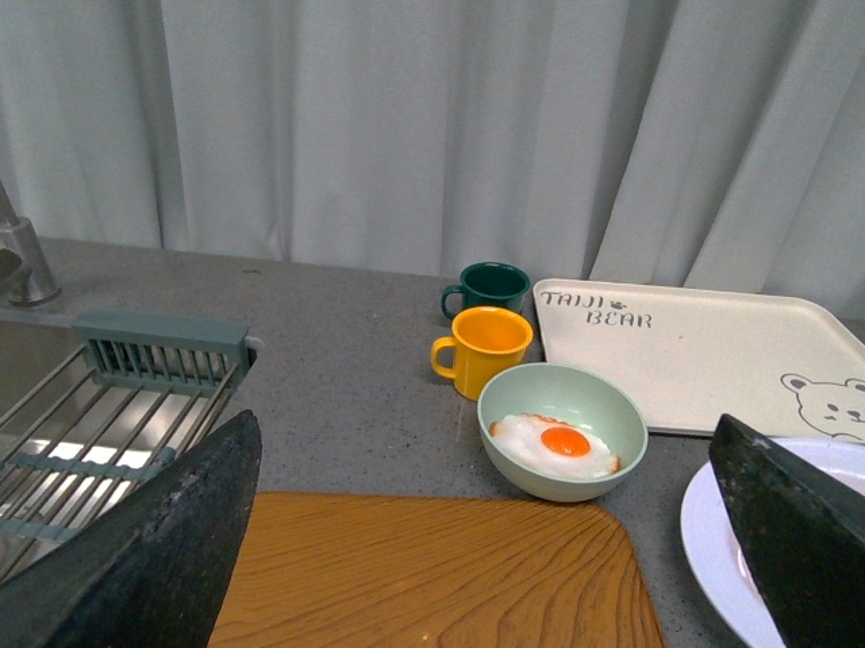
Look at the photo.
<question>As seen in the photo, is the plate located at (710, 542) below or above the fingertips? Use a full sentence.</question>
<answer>The plate located at (710, 542) appears below the fingertips in the photo.</answer>
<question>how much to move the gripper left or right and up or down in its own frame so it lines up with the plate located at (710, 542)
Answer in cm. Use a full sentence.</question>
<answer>In the gripper's own frame, pointing the fingers straight at the plate located at (710, 542) calls for a shift of 18.2 centimeters to the right and 24.3 centimeters down.</answer>
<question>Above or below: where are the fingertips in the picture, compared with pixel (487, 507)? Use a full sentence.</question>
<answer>In the picture, the fingertips are above pixel (487, 507).</answer>
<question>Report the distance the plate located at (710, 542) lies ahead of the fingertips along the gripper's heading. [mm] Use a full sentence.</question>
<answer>Along where the gripper points, the separation between its tips and the plate located at (710, 542) is 167 millimeters.</answer>
